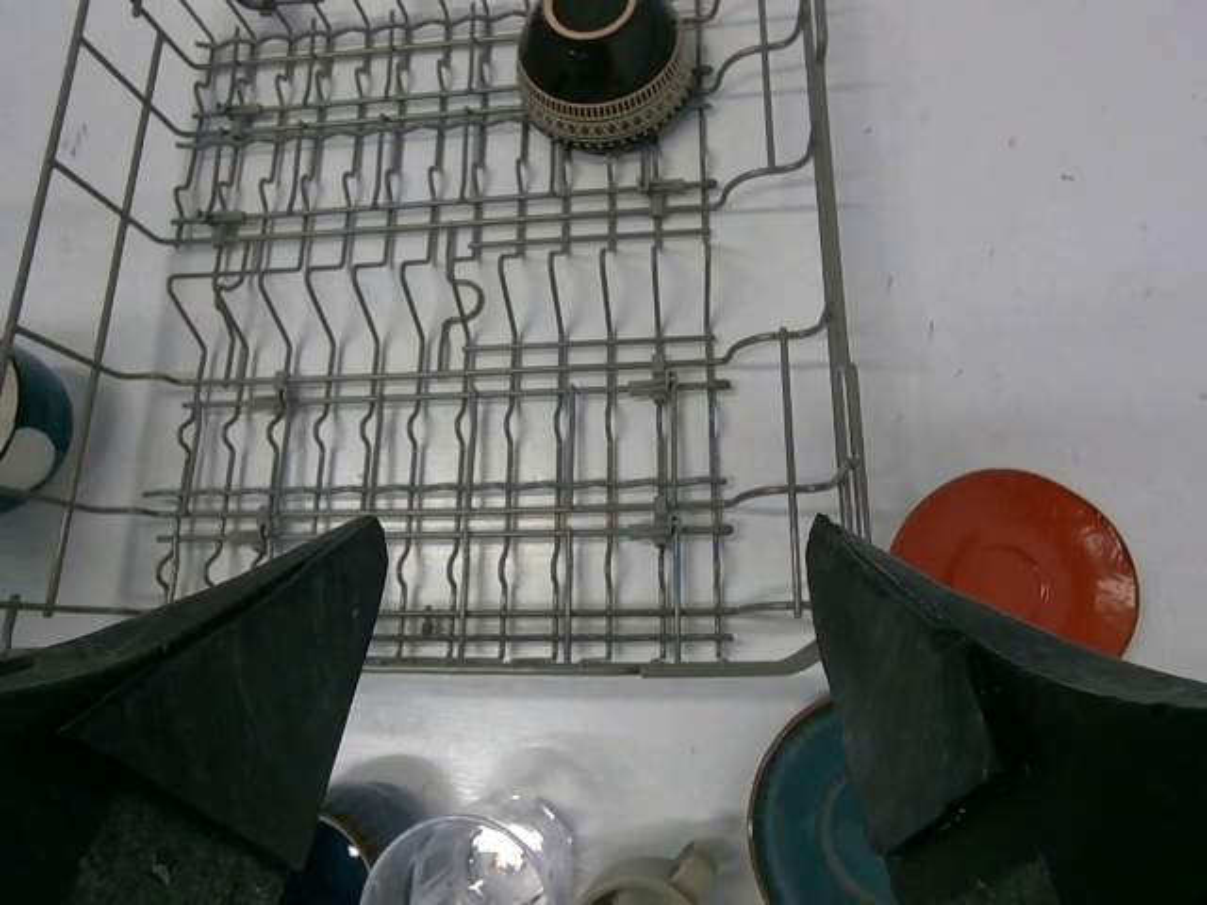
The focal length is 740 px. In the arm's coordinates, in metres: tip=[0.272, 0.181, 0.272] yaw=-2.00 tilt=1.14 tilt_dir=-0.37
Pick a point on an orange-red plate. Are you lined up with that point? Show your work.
Orange-red plate: at (1004, 536)
Going straight down, the gripper lands at: (680, 604)
Error right in the picture ≈ 0.168 m
Error up in the picture ≈ 0.033 m
Picture right, in the arm's axes = (cos(yaw), sin(yaw)) = (cos(-2.00), sin(-2.00)) = (-0.416, -0.909)
Picture up, in the arm's axes = (-sin(yaw), cos(yaw)) = (0.909, -0.416)
Move = error right × picture right + error up × picture up = 0.168 × (-0.416, -0.909) + 0.033 × (0.909, -0.416) = (-0.040, -0.166) m
Target = tip + move = (0.272, 0.181) + (-0.040, -0.166) = (0.232, 0.015) m
Length of the move = √((-0.040)² + (-0.166)²) = 0.171 m
Lined up (within 0.02 m)? 0.171 ≥ 0.02, so no
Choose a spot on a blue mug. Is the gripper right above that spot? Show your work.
Blue mug: at (34, 404)
Going straight down, the gripper lands at: (680, 604)
Error right in the picture ≈ -0.365 m
Error up in the picture ≈ 0.111 m
Picture right, in the arm's axes = (cos(yaw), sin(yaw)) = (cos(-2.00), sin(-2.00)) = (-0.416, -0.909)
Picture up, in the arm's axes = (-sin(yaw), cos(yaw)) = (0.909, -0.416)
Move = error right × picture right + error up × picture up = -0.365 × (-0.416, -0.909) + 0.111 × (0.909, -0.416) = (0.253, 0.286) m
Target = tip + move = (0.272, 0.181) + (0.253, 0.286) = (0.525, 0.467) m
Length of the move = √(0.253² + 0.286²) = 0.382 m
Lined up (within 0.02 m)? 0.382 ≥ 0.02, so no
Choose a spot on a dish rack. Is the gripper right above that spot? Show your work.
Dish rack: at (325, 293)
Going straight down, the gripper lands at: (680, 604)
Error right in the picture ≈ -0.223 m
Error up in the picture ≈ 0.196 m
Picture right, in the arm's axes = (cos(yaw), sin(yaw)) = (cos(-2.00), sin(-2.00)) = (-0.416, -0.909)
Picture up, in the arm's axes = (-sin(yaw), cos(yaw)) = (0.909, -0.416)
Move = error right × picture right + error up × picture up = -0.223 × (-0.416, -0.909) + 0.196 × (0.909, -0.416) = (0.271, 0.121) m
Target = tip + move = (0.272, 0.181) + (0.271, 0.121) = (0.543, 0.302) m
Length of the move = √(0.271² + 0.121²) = 0.297 m
Lined up (within 0.02 m)? 0.297 ≥ 0.02, so no
